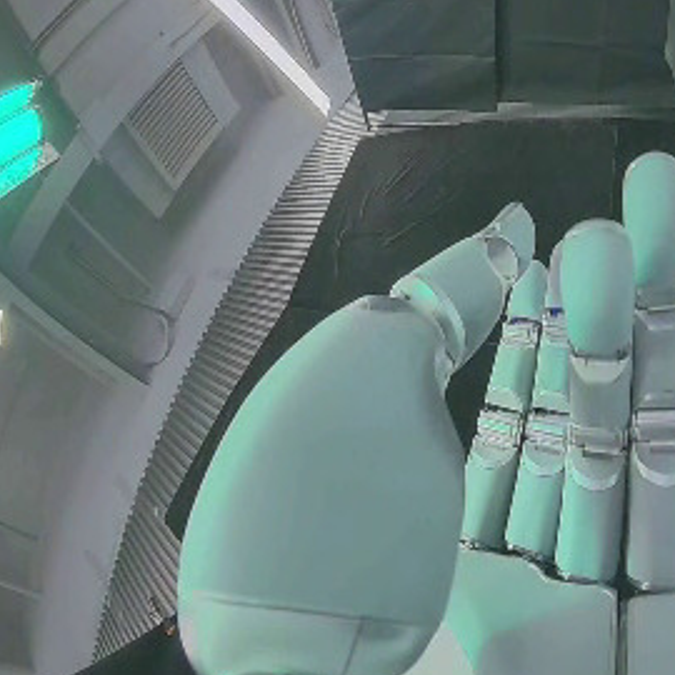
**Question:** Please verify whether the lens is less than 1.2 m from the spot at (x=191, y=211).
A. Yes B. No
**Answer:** B

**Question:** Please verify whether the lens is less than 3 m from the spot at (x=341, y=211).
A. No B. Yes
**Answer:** B

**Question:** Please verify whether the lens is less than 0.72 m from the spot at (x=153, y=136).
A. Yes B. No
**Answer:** B

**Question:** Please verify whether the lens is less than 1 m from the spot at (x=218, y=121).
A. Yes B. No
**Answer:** B

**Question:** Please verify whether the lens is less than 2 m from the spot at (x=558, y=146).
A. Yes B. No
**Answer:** A

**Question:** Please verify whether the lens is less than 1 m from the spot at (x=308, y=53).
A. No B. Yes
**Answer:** A

